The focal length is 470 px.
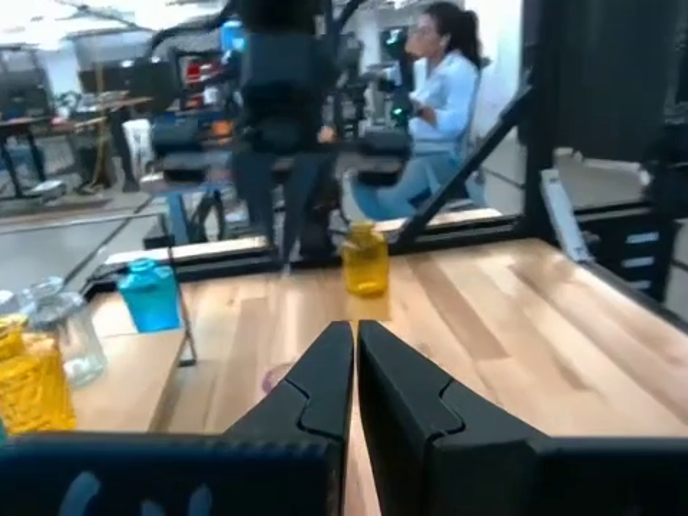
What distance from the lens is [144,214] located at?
4.122 m

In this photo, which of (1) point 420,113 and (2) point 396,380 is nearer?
(2) point 396,380

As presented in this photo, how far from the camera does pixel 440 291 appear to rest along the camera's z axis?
637mm

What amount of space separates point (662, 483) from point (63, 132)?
5677 millimetres

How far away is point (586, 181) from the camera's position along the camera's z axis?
3729mm

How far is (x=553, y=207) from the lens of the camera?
72.1 cm

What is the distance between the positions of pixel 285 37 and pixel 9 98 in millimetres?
5501

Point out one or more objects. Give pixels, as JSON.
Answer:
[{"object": "person", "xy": [440, 86]}]

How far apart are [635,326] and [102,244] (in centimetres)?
375.8

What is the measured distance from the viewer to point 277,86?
0.294m

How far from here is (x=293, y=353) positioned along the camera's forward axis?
0.526 metres

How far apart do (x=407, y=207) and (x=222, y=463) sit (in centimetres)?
227.4

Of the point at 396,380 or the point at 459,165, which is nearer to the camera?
the point at 396,380

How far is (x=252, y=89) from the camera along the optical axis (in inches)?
11.45

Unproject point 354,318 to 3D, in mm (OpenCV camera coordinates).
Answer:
(12, 76, 585)

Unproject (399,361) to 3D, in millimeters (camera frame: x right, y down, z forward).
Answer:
(10, 18, 82)

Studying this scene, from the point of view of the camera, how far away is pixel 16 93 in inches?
175.01

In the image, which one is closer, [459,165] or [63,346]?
[63,346]
